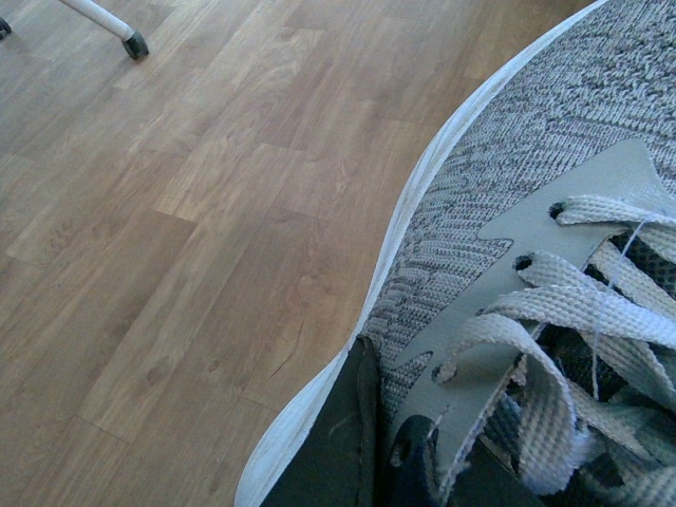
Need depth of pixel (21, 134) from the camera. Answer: Around 0.966 m.
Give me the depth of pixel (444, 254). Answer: Around 0.091 m.
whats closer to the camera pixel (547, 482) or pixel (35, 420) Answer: Pixel (547, 482).
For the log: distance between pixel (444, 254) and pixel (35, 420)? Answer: Around 0.742 m.
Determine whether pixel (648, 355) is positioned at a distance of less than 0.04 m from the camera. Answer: No.
